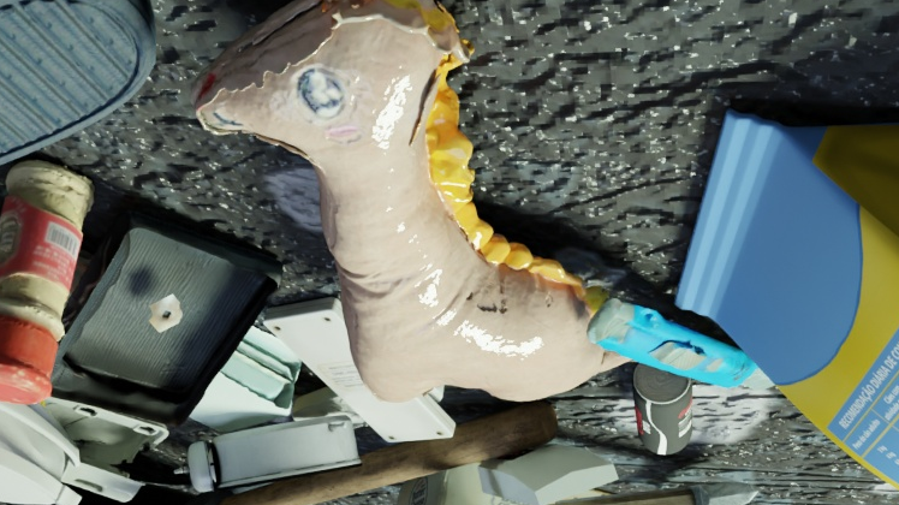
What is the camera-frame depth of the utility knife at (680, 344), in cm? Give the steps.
Edges: (593, 315), (771, 387)
True size across the line of sight: about 9.4 cm
Size in pixels = sqrt((771 - 593)^2 + (387 - 315)^2) = 192 px
Focal length: about 1100 px
Distance = focal length * true size / size in pixels = 1100 * 9.4 / 192 = 53.9 cm
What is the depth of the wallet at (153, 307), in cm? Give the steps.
Edges: (207, 233), (113, 411)
True size across the line of sight: about 10.3 cm
Size in pixels = sqrt((207 - 113)^2 + (411 - 233)^2) = 201 px
Distance = focal length * true size / size in pixels = 1100 * 10.3 / 201 = 56.4 cm
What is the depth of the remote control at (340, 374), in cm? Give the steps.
Edges: (288, 305), (441, 438)
True size across the line of sight: about 11.9 cm
Size in pixels = sqrt((441 - 288)^2 + (438 - 305)^2) = 203 px
Distance = focal length * true size / size in pixels = 1100 * 11.9 / 203 = 64.5 cm
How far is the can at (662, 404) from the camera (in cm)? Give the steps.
Edges: (661, 370), (661, 455)
True size across the line of sight: about 4.8 cm
Size in pixels = 455 - 370 = 85 px
Distance = focal length * true size / size in pixels = 1100 * 4.8 / 85 = 62.1 cm
